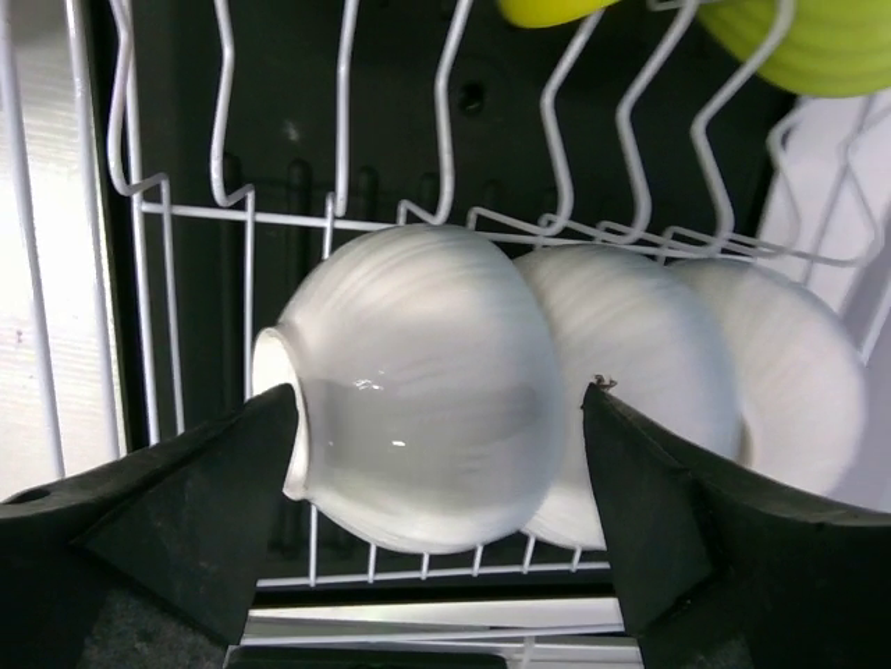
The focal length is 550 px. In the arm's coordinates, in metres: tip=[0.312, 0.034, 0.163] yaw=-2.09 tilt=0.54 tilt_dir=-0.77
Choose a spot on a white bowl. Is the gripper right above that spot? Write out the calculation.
White bowl: at (412, 344)
Going straight down, the gripper lands at: (436, 396)
Error right in the picture ≈ -0.005 m
Error up in the picture ≈ 0.013 m
Picture right, in the arm's axes = (cos(yaw), sin(yaw)) = (cos(-2.09), sin(-2.09)) = (-0.496, -0.868)
Picture up, in the arm's axes = (-sin(yaw), cos(yaw)) = (0.868, -0.496)
Move = error right · picture right + error up · picture up = -0.005 · (-0.496, -0.868) + 0.013 · (0.868, -0.496) = (0.014, -0.002) m
Target = tip + move = (0.312, 0.034) + (0.014, -0.002) = (0.326, 0.032) m
Distance to move = √(0.014² + (-0.002)²) = 0.014 m
Lined up (within 0.02 m)? 0.014 < 0.02, so yes
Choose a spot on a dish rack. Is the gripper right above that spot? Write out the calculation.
Dish rack: at (146, 191)
Going straight down, the gripper lands at: (436, 396)
Error right in the picture ≈ -0.104 m
Error up in the picture ≈ 0.047 m
Picture right, in the arm's axes = (cos(yaw), sin(yaw)) = (cos(-2.09), sin(-2.09)) = (-0.496, -0.868)
Picture up, in the arm's axes = (-sin(yaw), cos(yaw)) = (0.868, -0.496)
Move = error right · picture right + error up · picture up = -0.104 · (-0.496, -0.868) + 0.047 · (0.868, -0.496) = (0.092, 0.067) m
Target = tip + move = (0.312, 0.034) + (0.092, 0.067) = (0.404, 0.101) m
Distance to move = √(0.092² + 0.067²) = 0.114 m
Lined up (within 0.02 m)? 0.114 ≥ 0.02, so no
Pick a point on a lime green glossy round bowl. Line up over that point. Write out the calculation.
Lime green glossy round bowl: at (833, 55)
Going straight down, the gripper lands at: (436, 396)
Error right in the picture ≈ 0.125 m
Error up in the picture ≈ 0.091 m
Picture right, in the arm's axes = (cos(yaw), sin(yaw)) = (cos(-2.09), sin(-2.09)) = (-0.496, -0.868)
Picture up, in the arm's axes = (-sin(yaw), cos(yaw)) = (0.868, -0.496)
Move = error right · picture right + error up · picture up = 0.125 · (-0.496, -0.868) + 0.091 · (0.868, -0.496) = (0.017, -0.154) m
Target = tip + move = (0.312, 0.034) + (0.017, -0.154) = (0.329, -0.120) m
Distance to move = √(0.017² + (-0.154)²) = 0.155 m
Lined up before the move (within 0.02 m)? 0.155 ≥ 0.02, so no
